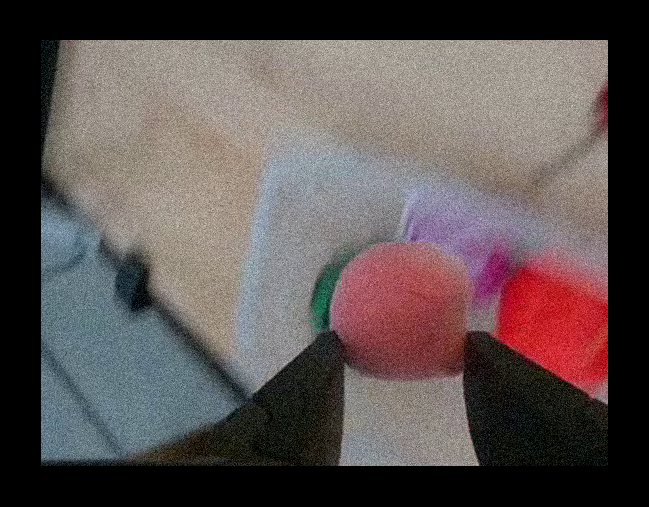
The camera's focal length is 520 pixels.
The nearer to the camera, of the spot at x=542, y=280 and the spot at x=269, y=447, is the spot at x=269, y=447.
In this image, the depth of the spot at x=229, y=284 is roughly 38.4 centimetres.
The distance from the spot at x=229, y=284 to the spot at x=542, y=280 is 24.1 centimetres.
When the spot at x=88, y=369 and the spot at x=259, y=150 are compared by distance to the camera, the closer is the spot at x=259, y=150.
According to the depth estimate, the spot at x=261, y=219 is 35.0 centimetres from the camera.
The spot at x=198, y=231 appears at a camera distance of 39.5 centimetres.
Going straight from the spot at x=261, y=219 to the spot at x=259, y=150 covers 4.5 centimetres.
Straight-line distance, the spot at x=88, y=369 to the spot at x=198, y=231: 193.5 centimetres.
